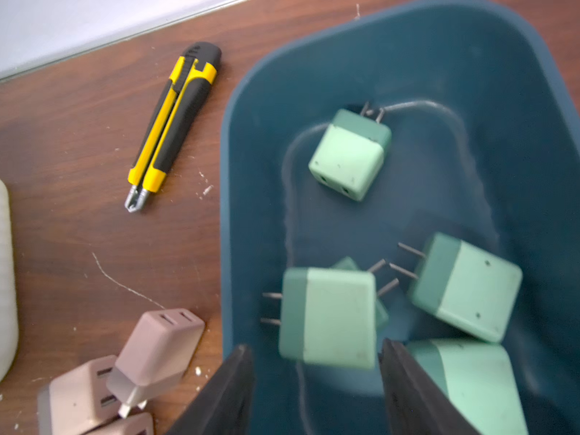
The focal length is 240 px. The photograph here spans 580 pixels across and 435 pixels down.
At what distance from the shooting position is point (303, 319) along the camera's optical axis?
0.123 metres

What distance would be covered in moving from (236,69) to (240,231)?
0.197 meters

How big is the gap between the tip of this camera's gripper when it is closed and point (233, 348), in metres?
0.046

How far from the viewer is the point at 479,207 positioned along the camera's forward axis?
0.490 ft

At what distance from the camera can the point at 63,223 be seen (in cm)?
27.6

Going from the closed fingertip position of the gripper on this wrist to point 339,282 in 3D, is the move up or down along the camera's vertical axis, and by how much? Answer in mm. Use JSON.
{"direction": "up", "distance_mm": 20}

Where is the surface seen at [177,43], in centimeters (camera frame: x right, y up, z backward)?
(-13.4, 19.6, -30.6)

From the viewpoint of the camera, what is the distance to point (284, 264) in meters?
0.178

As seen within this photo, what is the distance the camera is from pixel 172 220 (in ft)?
0.767

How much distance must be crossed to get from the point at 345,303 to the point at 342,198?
84 millimetres

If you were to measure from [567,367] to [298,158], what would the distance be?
7.60 inches

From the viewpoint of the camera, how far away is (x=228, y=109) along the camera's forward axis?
15.7 cm

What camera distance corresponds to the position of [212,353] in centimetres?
18.7

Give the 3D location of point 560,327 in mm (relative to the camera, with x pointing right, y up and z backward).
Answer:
(138, -52, -113)

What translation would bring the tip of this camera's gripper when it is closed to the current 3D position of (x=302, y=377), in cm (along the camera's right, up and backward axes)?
(0.0, -4.6, -6.4)

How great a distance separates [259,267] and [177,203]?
127mm

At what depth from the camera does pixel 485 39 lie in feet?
0.418

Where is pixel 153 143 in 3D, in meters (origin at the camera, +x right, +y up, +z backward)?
(-0.130, 0.066, -0.244)

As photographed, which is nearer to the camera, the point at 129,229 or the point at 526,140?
the point at 526,140

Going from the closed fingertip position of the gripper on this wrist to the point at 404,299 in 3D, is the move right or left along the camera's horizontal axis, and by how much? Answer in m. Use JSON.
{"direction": "right", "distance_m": 0.067}

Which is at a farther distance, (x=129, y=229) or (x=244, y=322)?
(x=129, y=229)

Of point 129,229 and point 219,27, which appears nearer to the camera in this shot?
point 129,229

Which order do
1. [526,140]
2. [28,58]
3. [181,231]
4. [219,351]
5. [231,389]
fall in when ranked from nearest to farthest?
1. [231,389]
2. [526,140]
3. [219,351]
4. [181,231]
5. [28,58]

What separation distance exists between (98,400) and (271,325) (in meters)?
0.142

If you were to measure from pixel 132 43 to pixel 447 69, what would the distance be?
37.8 cm

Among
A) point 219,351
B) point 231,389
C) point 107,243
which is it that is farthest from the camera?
point 107,243

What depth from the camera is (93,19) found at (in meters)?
0.316
